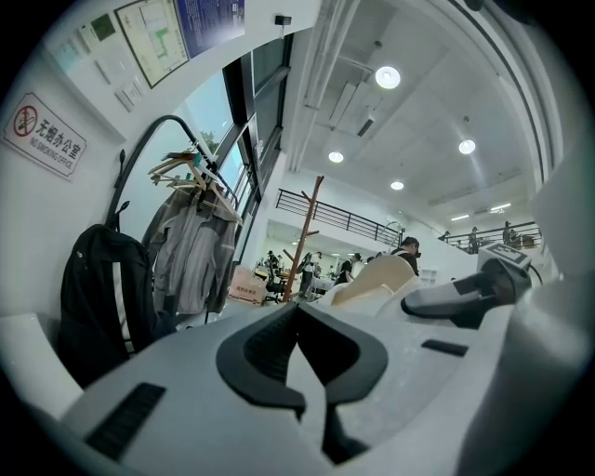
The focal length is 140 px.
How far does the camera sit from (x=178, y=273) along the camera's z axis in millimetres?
693

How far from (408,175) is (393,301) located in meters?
6.364

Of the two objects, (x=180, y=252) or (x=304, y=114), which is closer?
(x=180, y=252)

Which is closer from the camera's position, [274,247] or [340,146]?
[340,146]

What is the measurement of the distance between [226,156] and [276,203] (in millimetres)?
3862

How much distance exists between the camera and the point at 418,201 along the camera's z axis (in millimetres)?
5277

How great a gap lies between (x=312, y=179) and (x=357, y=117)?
285.6 centimetres

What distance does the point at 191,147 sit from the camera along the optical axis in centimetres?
48.9

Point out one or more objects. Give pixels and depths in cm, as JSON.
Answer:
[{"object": "coat rack", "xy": [305, 231], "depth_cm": 84.4}]

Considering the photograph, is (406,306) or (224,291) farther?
(224,291)

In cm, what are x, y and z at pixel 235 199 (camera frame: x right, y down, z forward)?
(-55.4, -33.5, 120.3)

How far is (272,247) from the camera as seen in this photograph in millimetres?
5556

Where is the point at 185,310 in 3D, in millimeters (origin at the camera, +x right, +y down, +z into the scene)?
(-698, 473, 687)

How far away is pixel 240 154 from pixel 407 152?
494.5 centimetres

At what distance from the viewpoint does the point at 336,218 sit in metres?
5.436

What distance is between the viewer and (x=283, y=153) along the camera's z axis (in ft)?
13.892

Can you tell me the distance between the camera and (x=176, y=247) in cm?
68.3

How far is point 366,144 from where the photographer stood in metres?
3.748
